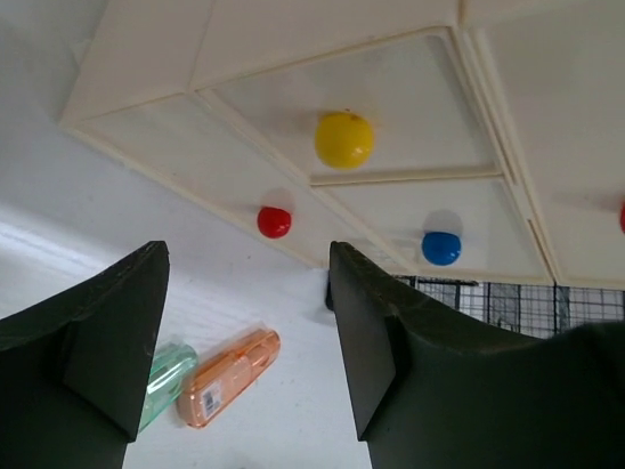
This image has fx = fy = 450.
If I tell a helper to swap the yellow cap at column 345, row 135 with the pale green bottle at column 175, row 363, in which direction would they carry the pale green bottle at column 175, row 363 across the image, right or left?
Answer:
right
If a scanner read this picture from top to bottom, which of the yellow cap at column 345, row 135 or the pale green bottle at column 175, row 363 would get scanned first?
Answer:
the yellow cap
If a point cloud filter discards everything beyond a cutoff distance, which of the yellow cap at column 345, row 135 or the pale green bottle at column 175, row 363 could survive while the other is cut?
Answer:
the yellow cap
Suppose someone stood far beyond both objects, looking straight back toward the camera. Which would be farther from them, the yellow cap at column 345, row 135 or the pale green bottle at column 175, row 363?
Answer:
the yellow cap
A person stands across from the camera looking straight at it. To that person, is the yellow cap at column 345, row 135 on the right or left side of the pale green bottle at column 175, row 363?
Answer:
left
